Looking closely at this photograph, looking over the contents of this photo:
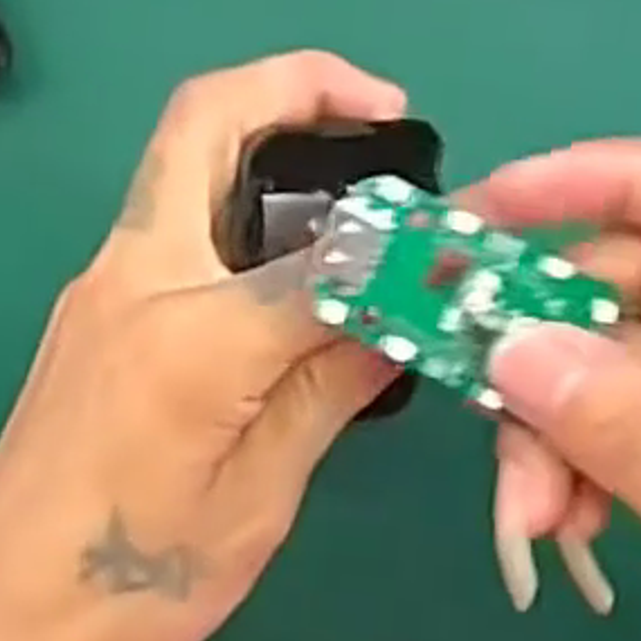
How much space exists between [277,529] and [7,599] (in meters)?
0.06

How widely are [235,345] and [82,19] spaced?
16.2 cm

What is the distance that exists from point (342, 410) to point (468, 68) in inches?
6.02

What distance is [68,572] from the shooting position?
277 millimetres

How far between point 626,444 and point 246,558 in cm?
8.1

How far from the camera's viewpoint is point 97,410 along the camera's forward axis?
0.27 m

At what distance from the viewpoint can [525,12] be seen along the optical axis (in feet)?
1.32

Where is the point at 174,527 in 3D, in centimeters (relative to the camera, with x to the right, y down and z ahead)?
(-2.9, 4.1, 27.7)

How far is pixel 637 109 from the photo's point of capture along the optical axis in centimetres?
40.9

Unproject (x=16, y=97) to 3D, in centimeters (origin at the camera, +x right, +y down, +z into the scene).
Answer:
(-8.6, -6.3, 40.0)

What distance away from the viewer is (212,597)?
28.8 centimetres

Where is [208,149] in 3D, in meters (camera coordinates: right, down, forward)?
(-0.023, -0.035, 0.290)

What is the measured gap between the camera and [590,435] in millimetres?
263

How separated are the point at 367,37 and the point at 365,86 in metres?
0.10

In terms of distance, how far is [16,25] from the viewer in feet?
1.30

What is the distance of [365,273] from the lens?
0.26 metres

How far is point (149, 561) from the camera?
0.28m
